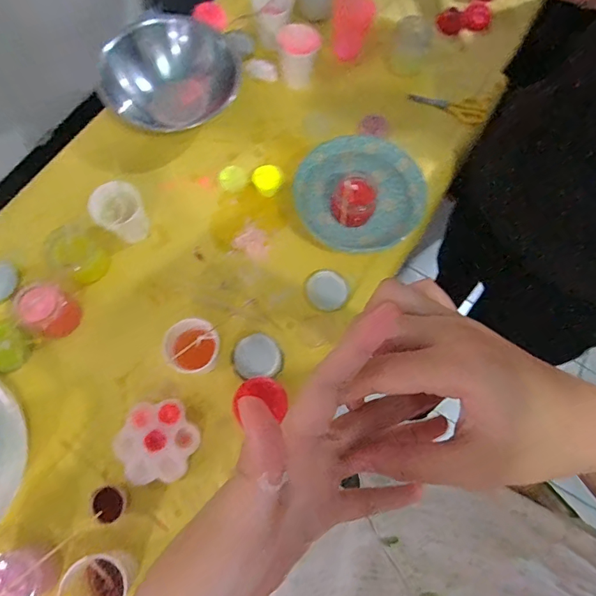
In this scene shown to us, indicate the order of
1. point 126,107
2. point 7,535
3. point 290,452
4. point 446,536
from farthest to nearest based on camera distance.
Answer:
1. point 126,107
2. point 7,535
3. point 446,536
4. point 290,452

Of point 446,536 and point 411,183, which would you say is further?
point 411,183

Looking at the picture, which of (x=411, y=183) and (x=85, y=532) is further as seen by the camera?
(x=411, y=183)

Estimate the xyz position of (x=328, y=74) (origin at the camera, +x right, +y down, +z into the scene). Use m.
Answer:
(0.068, -0.490, 0.943)

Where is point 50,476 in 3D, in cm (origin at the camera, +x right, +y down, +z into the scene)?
(-35.1, 25.3, 61.0)

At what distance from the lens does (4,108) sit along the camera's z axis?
4.139 feet

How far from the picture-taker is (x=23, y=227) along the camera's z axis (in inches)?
28.14

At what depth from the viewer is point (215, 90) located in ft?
2.605

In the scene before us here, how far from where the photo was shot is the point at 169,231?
715mm

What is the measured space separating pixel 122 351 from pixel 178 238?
7.98 inches

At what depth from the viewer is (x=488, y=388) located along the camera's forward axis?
0.186m

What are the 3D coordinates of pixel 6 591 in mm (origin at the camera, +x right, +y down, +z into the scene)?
(-334, 336, 492)

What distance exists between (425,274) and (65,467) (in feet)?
2.965

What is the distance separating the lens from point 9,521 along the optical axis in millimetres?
589

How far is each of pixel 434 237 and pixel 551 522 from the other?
835 mm

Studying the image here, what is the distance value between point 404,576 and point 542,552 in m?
0.089

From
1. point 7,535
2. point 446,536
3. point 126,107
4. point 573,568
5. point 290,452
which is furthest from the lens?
point 126,107

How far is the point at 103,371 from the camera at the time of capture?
66.4 cm

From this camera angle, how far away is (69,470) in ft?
2.019

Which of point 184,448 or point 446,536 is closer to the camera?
point 446,536

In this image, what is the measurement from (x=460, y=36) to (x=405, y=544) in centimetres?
113.0

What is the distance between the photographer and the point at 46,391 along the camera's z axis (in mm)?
640

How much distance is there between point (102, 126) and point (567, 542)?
0.837 m
